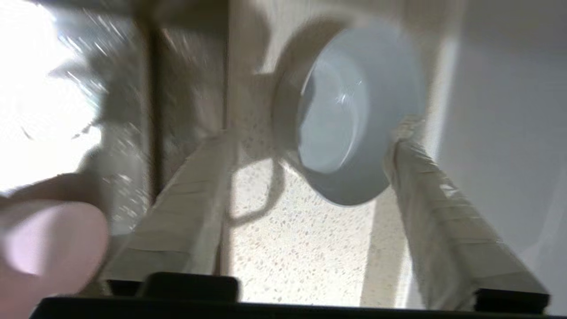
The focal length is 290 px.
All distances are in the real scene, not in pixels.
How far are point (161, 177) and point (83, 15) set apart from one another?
7.95 inches

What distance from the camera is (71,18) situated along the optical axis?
297 millimetres

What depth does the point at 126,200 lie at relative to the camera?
36.4 cm

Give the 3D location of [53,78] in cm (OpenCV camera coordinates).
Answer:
(-24.6, -8.8, 30.0)

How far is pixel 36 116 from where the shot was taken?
298mm

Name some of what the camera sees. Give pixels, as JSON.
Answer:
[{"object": "speckled counter", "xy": [301, 247]}]

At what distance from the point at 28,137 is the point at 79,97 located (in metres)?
0.07

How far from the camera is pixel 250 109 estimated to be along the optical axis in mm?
202

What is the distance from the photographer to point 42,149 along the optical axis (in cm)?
30.6

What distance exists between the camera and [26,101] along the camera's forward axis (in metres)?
0.29

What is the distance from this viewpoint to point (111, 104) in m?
0.34

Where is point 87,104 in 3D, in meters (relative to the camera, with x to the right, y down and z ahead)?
(-0.226, -0.064, 0.322)

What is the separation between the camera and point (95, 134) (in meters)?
0.33

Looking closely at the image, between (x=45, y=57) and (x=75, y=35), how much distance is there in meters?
0.04
